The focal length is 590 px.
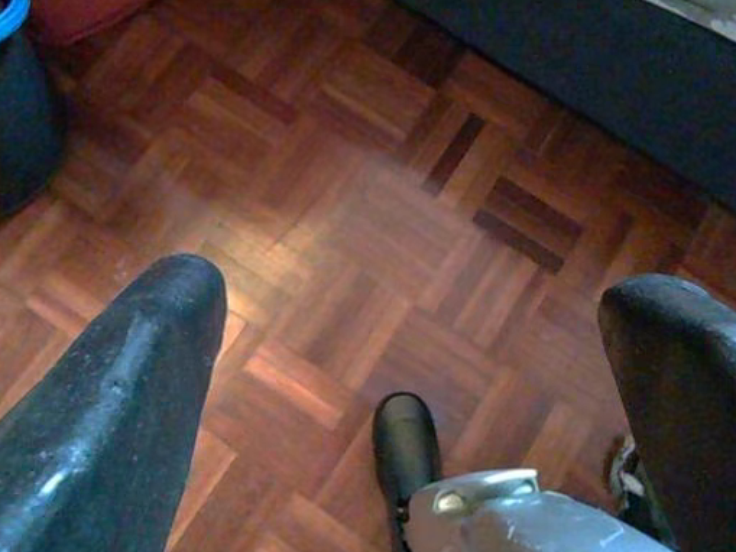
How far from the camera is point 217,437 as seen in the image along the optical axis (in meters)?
0.646

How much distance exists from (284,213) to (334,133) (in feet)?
0.399

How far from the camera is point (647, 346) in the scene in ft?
0.287

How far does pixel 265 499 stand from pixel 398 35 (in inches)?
23.38

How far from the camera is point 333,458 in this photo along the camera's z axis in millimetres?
649

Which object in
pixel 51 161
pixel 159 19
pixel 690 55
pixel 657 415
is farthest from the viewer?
pixel 159 19

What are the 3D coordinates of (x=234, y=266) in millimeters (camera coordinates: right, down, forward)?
(-157, -12, 684)

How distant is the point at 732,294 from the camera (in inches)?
28.21

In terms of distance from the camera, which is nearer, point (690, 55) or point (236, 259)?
point (690, 55)

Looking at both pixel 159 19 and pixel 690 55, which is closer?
pixel 690 55

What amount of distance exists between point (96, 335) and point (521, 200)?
0.698 m

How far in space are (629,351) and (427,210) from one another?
2.062 feet

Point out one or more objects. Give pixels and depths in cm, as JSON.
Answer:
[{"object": "parquet floor", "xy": [341, 207], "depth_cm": 70.7}]

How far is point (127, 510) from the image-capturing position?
2.52 inches

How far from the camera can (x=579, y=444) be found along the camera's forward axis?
0.670 metres

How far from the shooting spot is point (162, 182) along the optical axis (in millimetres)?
698

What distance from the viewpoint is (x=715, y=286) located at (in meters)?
0.717

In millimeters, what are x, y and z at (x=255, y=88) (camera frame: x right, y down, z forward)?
(-144, -238, 729)
